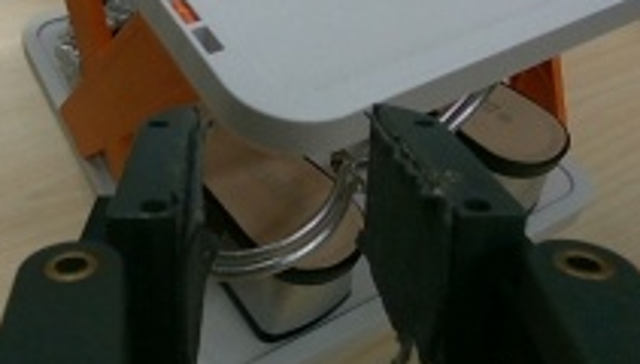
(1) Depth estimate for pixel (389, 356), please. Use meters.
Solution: The camera is separated from pixel (389, 356) by 0.306 m.
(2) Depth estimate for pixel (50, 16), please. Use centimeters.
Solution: The camera is separated from pixel (50, 16) by 37.9 cm.
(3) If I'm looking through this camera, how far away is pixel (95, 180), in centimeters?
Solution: The range from the camera to pixel (95, 180) is 31.4 cm.
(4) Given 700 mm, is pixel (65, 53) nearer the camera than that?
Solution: yes
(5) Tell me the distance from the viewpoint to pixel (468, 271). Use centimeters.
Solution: Pixel (468, 271) has a depth from the camera of 8.0 cm.
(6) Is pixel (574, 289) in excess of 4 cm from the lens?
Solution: yes
